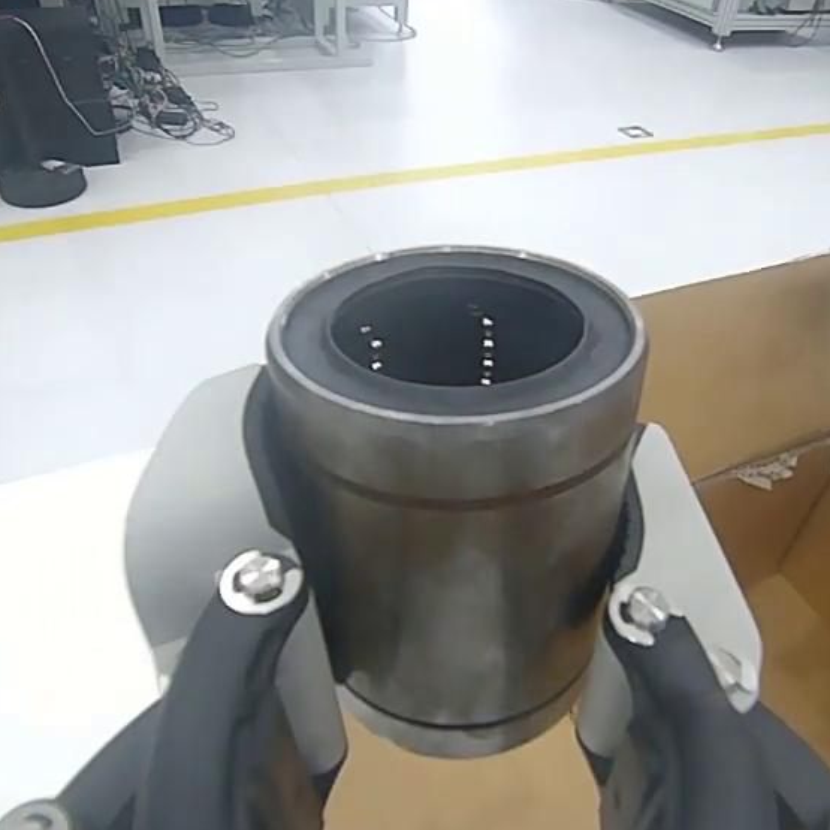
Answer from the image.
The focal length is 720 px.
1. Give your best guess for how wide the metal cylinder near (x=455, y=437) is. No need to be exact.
~5 cm.
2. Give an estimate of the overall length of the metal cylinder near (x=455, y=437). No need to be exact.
~8 cm.
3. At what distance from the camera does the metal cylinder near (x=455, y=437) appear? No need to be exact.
~8 cm.
